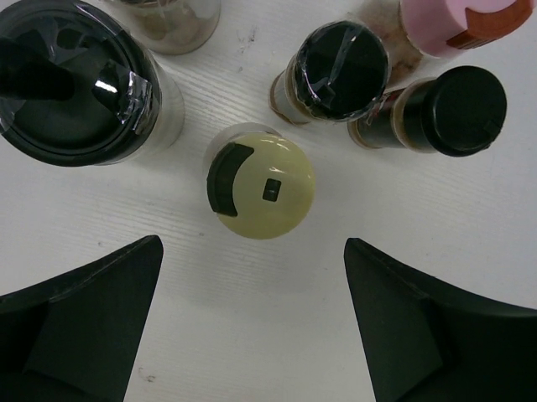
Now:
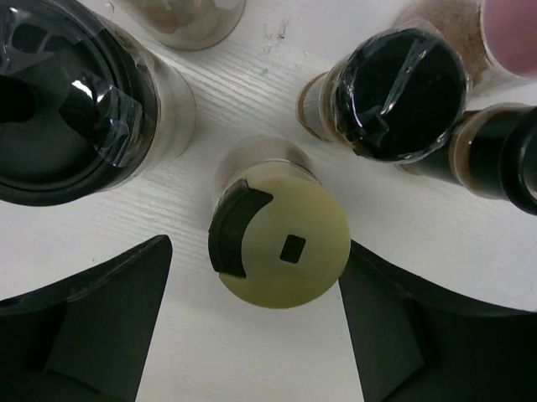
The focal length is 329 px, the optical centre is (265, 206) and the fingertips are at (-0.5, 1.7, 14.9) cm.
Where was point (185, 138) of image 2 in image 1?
[177, 128]
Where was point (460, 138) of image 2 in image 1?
[395, 108]
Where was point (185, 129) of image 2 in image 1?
[177, 119]
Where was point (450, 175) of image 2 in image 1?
[394, 139]
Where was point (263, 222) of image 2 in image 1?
[248, 170]
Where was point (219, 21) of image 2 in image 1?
[199, 28]
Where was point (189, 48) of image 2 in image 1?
[175, 53]
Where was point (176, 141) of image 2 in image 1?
[171, 128]
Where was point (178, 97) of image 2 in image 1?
[171, 90]
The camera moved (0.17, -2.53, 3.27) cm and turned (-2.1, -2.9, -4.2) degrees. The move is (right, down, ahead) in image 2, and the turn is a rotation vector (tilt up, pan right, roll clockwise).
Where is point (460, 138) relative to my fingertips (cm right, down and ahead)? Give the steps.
Match in image 1: (395, 108)
Lens distortion: small
Without the rotation = (395, 108) rotated by (2.1, 2.9, 4.2) degrees = (424, 103)
Parallax in x = 424 - 460 = -36 px
Pixels from centre = 424 - 265 = 159 px
Depth = (focal length × move right - pixels from centre × move ahead) / parallax = (329 × 0.17 - 159 × 3.27) / (-36) = (55.93 - 519.93) / (-36) = -464 / (-36) = 12.9 cm
Right of the camera = (x - centre x) × depth / focal length = (460 - 265) × 12.9 / 329 = 7.6 cm
Down from the camera = (y - centre y) × depth / focal length = (138 - 206) × 12.9 / 329 = -2.7 cm
From the fingertips = (right, down, depth) - fingertips = (7.6, -2.7, 12.9) - (-0.5, 1.7, 14.9) = (8.1, -4.4, -2.0) cm
Between the fingers? no
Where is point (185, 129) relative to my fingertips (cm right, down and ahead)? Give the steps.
Match in image 1: (177, 119)
Lens distortion: small
Without the rotation = (177, 119) rotated by (2.1, 2.9, 4.2) degrees = (201, 101)
Parallax in y = 101 - 129 = -28 px
Pixels from centre = 101 - 206 = -105 px
Depth = (focal length × move down - pixels from centre × move ahead) / parallax = (329 × (-2.53) - (-105) × 3.27) / (-28) = (-832.37 - (-343.35)) / (-28) = -489.02 / (-28) = 17.5 cm
Right of the camera = (x - centre x) × depth / focal length = (185 - 265) × 17.5 / 329 = -4.3 cm
Down from the camera = (y - centre y) × depth / focal length = (129 - 206) × 17.5 / 329 = -4.1 cm
From the fingertips = (right, down, depth) - fingertips = (-4.3, -4.1, 17.5) - (-0.5, 1.7, 14.9) = (-3.8, -5.8, 2.6) cm
Between the fingers? no
